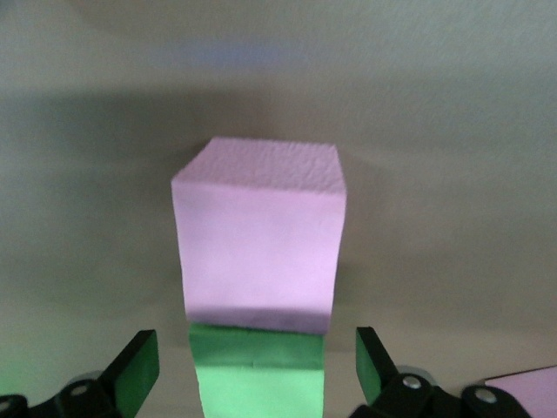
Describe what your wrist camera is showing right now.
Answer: A pale pink block and a green block sit end to end in the middle of a plain greyish-beige surface. My two dark gripper fingers, with green inner pads, reach in from the bottom on either side of the green block. Part of another pale pink object shows at the lower right edge.
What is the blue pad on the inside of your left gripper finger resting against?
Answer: The pad is green, not blue, and it isn't touching anything.
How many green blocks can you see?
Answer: One green block.
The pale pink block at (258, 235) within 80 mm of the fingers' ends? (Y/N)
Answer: Y
